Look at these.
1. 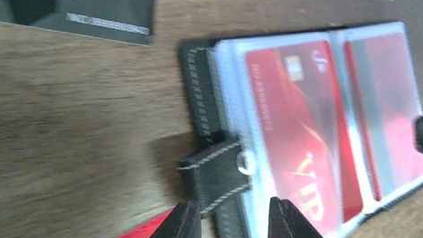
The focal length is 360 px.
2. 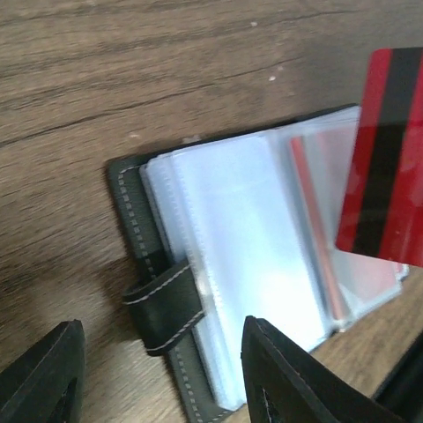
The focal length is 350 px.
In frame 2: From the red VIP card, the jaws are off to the left as seen in the photo.
